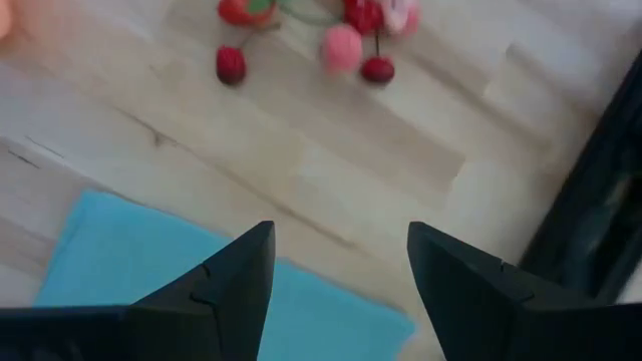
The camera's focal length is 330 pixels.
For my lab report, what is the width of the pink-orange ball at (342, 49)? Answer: 0.9 inches
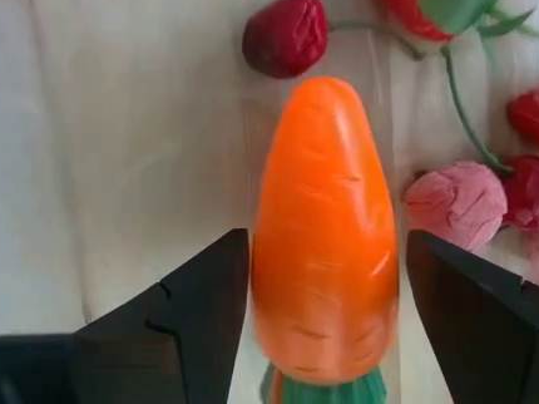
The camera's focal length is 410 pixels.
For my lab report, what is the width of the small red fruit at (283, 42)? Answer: 0.9 inches
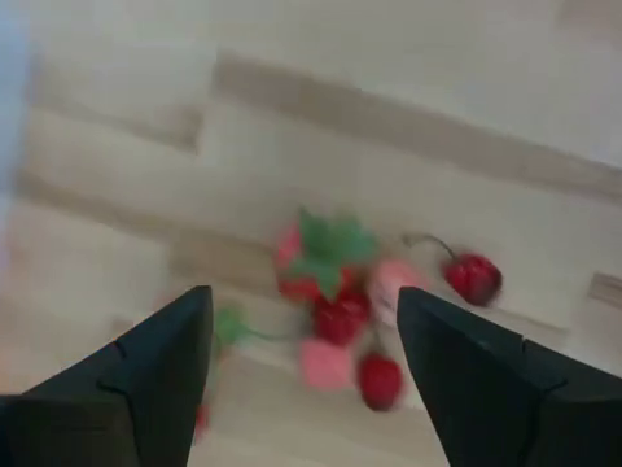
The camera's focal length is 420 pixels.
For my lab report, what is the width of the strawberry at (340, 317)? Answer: 0.9 inches
